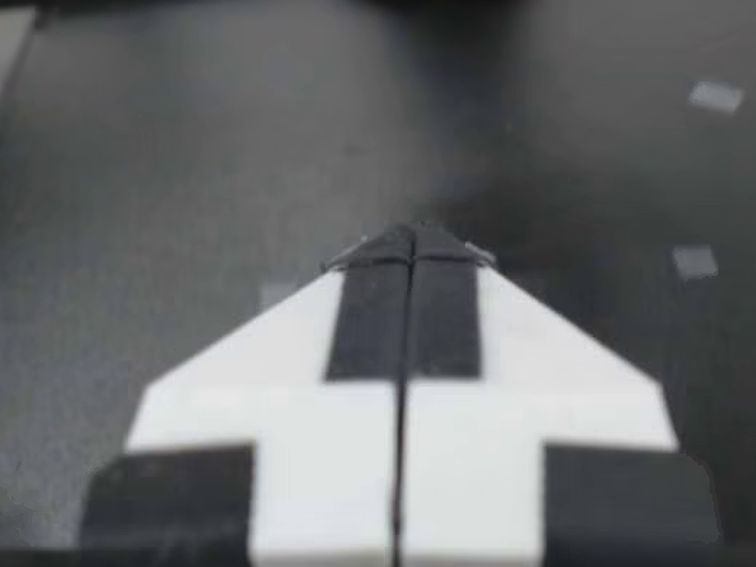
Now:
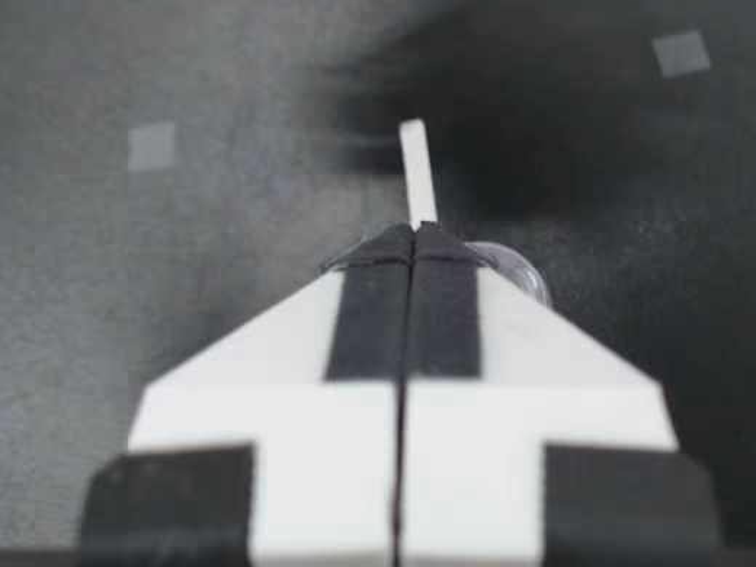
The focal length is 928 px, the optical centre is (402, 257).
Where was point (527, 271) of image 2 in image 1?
hidden
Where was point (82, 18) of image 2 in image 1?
[232, 199]
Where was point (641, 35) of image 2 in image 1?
[664, 241]
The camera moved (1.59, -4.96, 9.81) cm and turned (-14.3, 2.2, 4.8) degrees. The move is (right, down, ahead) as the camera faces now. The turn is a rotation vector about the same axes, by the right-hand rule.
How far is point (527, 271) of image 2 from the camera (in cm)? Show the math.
Same point in image 1: hidden, so can't triangulate
Depth by eye ~ 32.3 cm
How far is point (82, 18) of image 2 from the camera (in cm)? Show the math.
Same point in image 1: (232, 199)
Lens distortion: small
With the camera's turn undone = (232, 199) rotated by (14.3, -2.2, -4.8) degrees = (171, -26)
Disparity in x = 171 - 82 = 89 px
Pixels from centre = 171 - 402 = -231 px
Depth = (focal length * move right - pixels from centre * move ahead) / disparity = (928 * 1.59 - (-231) * 9.81) / 89 = (1475.52 - (-2266.11)) / 89 = 3741.63 / 89 = 42.0 cm
